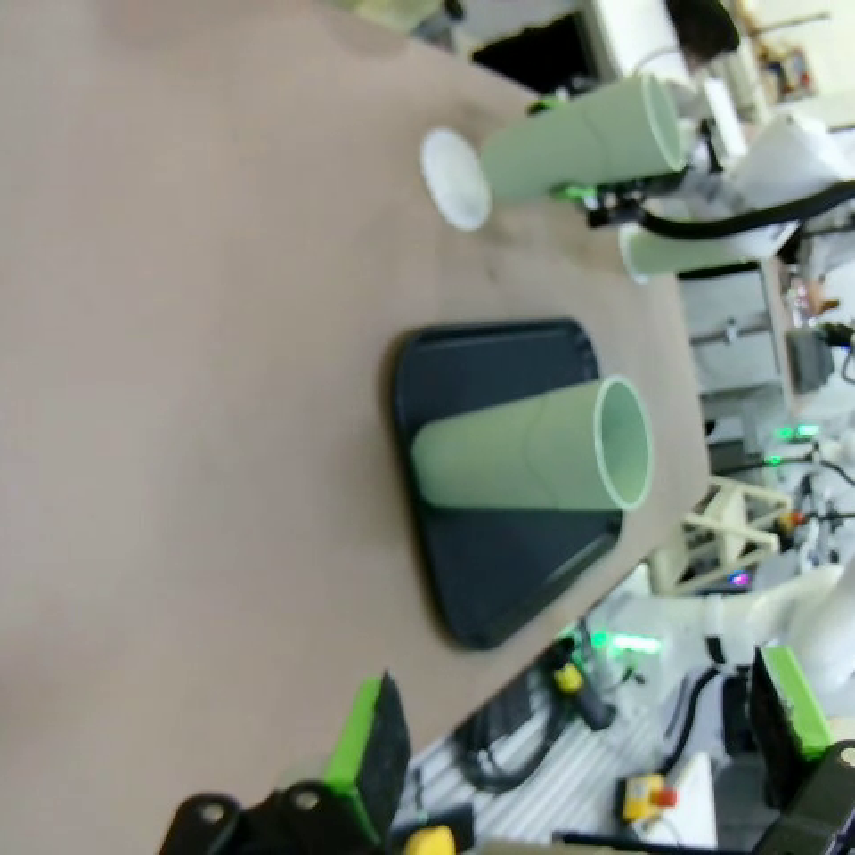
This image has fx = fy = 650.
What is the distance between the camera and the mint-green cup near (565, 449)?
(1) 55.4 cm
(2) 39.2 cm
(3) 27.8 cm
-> 2
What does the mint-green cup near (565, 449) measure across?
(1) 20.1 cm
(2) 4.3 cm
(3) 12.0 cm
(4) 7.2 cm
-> 4
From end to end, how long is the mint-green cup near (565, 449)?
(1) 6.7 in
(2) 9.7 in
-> 1
